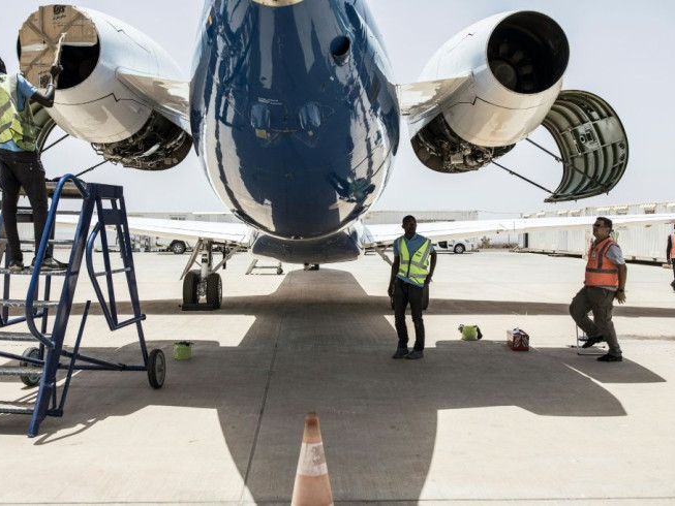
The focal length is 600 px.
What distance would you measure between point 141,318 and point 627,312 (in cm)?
960

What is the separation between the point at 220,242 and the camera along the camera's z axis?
12567 mm

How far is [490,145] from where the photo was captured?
6700 mm

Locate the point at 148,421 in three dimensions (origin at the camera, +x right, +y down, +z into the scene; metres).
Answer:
(-1.50, 1.34, 4.67)

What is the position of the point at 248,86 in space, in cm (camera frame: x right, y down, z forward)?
(-62, -117, 416)

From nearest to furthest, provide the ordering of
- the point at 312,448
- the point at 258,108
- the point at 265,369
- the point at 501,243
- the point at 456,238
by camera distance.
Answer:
the point at 312,448 < the point at 258,108 < the point at 265,369 < the point at 456,238 < the point at 501,243

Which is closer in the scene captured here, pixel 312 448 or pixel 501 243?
pixel 312 448

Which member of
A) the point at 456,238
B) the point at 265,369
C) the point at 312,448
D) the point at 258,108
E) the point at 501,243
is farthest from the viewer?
the point at 501,243

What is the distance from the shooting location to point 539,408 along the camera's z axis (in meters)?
5.12

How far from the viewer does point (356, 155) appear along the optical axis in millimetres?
5018

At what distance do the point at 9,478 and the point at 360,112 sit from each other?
3457 mm

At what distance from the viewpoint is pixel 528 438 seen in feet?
14.2

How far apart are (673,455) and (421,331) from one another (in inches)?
139

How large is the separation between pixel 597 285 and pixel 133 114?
18.8 feet

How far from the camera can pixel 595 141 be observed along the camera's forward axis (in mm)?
7114

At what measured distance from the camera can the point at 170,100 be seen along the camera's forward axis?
6.25 metres

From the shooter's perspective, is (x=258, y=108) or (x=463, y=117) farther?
(x=463, y=117)

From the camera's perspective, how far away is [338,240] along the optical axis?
33.0 ft

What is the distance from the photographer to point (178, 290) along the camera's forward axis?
55.1ft

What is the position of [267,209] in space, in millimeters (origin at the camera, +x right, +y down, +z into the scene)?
(-644, -402, 5437)

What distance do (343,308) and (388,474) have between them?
9080 mm

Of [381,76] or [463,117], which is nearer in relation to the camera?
[381,76]

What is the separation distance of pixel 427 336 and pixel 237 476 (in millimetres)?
5851
